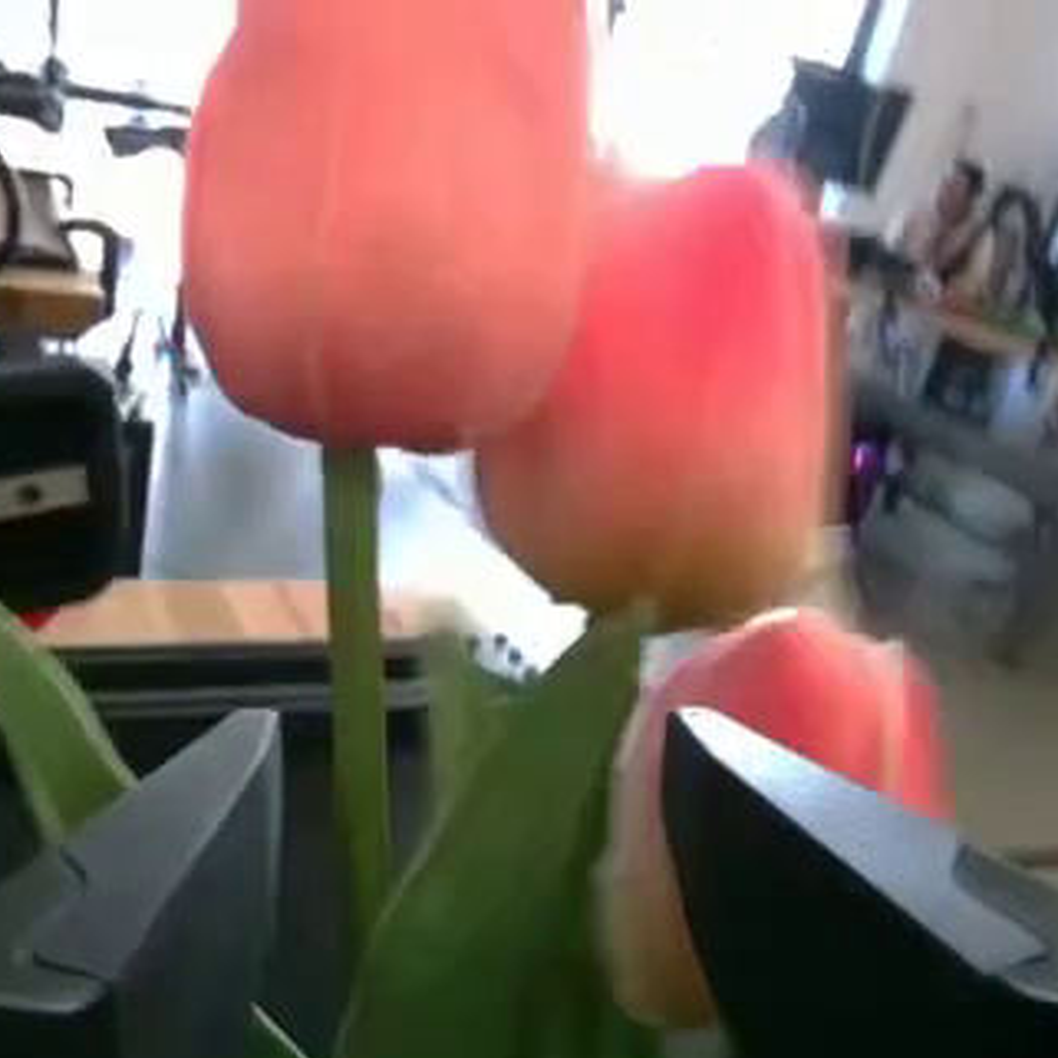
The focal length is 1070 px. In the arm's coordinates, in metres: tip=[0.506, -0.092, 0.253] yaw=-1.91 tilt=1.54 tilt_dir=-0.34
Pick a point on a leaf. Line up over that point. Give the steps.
Leaf: at (522, 891)
Where the gripper would land: below the image
Offset right in the image ≈ 0.010 m
Offset up in the image ≈ 0.014 m
Image right, in the arm's axes = (cos(yaw), sin(yaw)) = (cos(-1.91), sin(-1.91)) = (-0.333, -0.943)
Image up, in the arm's axes = (-sin(yaw), cos(yaw)) = (0.943, -0.333)
Move = offset right × image right + offset up × image up = 0.010 × (-0.333, -0.943) + 0.014 × (0.943, -0.333) = (0.010, -0.014) m
Target = tip + move = (0.506, -0.092) + (0.010, -0.014) = (0.516, -0.106) m
Distance to move = √(0.010² + (-0.014)²) = 0.017 m
Lined up already (within 0.02 m)? 0.017 < 0.02, so yes
